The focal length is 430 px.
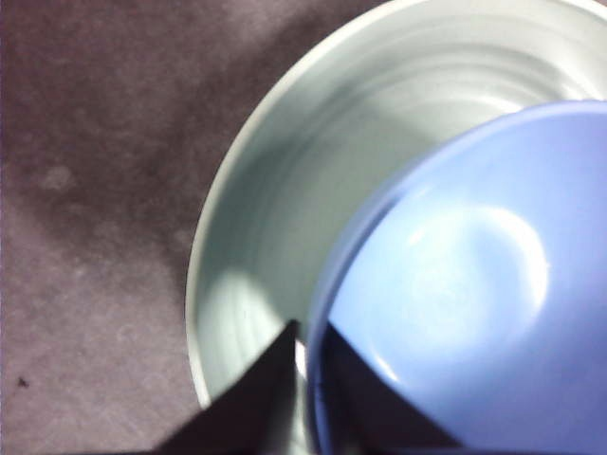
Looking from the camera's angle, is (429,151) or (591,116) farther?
(429,151)

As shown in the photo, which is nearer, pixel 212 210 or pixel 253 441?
pixel 253 441

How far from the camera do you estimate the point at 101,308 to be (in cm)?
14.6

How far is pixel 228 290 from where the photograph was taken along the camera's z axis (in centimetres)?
13.9

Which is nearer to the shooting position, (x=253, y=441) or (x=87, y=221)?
(x=253, y=441)

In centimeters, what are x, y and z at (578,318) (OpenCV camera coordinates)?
(9.4, 3.2, 15.2)

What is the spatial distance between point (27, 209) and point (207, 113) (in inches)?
2.49

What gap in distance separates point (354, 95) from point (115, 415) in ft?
0.455

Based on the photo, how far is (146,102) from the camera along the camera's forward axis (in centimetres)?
13.7

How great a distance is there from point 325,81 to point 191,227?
2.59 inches

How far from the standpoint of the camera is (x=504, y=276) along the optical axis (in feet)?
0.507

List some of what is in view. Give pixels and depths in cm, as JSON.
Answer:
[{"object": "plate", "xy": [276, 190], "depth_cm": 14.1}, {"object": "bowl", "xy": [474, 285], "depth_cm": 15.5}]

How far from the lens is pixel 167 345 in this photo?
15.3 cm

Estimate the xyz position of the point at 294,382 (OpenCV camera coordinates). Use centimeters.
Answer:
(-0.4, 3.6, 10.1)

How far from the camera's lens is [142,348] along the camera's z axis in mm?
151

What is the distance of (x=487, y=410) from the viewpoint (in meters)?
0.152

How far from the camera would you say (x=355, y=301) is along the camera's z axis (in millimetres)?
147

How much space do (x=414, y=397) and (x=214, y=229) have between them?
0.092m
